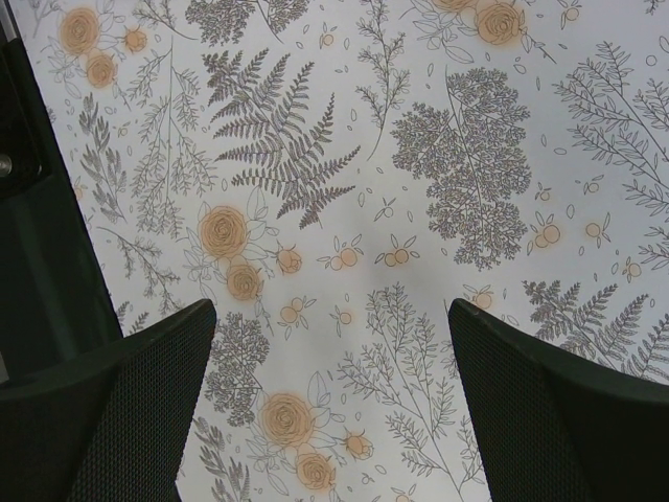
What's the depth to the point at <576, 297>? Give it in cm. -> 25.6
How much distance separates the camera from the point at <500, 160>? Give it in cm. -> 26.6
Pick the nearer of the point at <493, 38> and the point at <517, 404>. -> point at <517, 404>
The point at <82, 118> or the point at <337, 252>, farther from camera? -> point at <82, 118>
